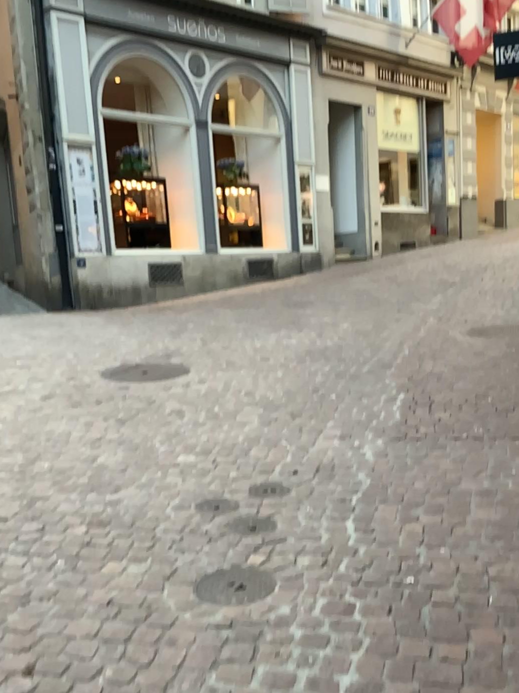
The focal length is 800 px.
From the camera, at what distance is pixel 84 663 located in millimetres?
2313

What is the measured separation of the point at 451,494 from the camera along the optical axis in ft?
11.4

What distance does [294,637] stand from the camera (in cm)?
239

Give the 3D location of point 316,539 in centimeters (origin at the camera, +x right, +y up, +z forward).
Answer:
(23, -76, 311)

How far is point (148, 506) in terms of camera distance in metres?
3.55

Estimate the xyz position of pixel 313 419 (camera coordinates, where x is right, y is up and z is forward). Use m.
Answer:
(0.33, -0.44, 4.84)

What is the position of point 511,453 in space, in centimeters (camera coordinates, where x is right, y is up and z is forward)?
(124, -53, 392)

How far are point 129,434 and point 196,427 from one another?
0.41 m

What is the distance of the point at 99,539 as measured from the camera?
10.5ft

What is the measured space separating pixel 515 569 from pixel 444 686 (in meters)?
0.74

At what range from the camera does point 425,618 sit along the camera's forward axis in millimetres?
2449

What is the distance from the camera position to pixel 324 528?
3.21 meters

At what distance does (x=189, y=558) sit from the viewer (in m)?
3.00

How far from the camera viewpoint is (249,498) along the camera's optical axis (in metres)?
3.60
